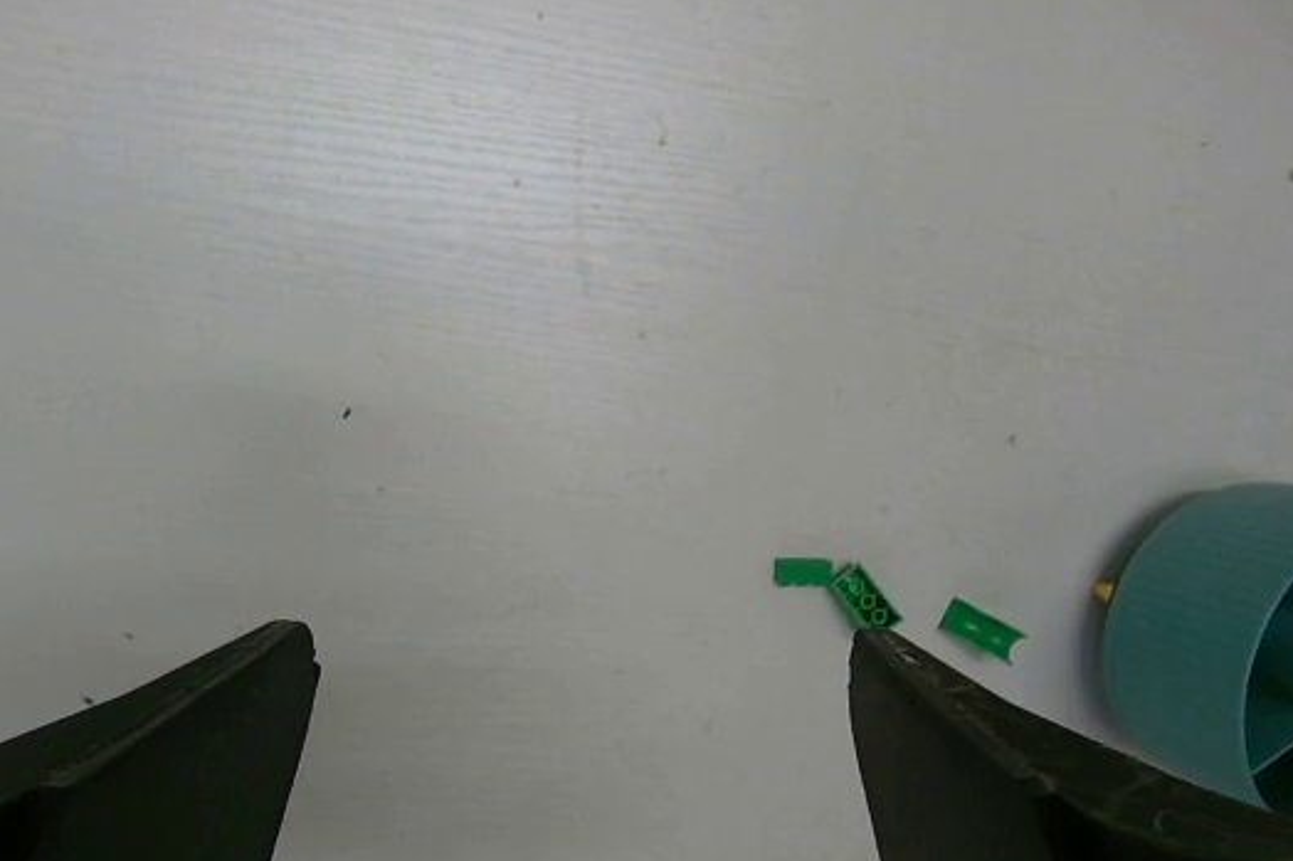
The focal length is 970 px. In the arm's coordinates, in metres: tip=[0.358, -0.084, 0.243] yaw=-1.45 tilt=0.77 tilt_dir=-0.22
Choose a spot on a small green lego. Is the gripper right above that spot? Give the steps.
Small green lego: at (966, 622)
Where the gripper would land: (415, 484)
Offset right in the picture ≈ 0.243 m
Offset up in the picture ≈ -0.070 m
Picture right, in the arm's axes = (cos(yaw), sin(yaw)) = (cos(-1.45), sin(-1.45)) = (0.121, -0.993)
Picture up, in the arm's axes = (-sin(yaw), cos(yaw)) = (0.993, 0.121)
Move = offset right * picture right + offset up * picture up = 0.243 * (0.121, -0.993) + (-0.070) * (0.993, 0.121) = (-0.040, -0.250) m
Target = tip + move = (0.358, -0.084) + (-0.040, -0.250) = (0.318, -0.334) m
Length of the move = sqrt((-0.040)^2 + (-0.250)^2) = 0.253 m
Lined up (within 0.02 m)? 0.253 >= 0.02, so no
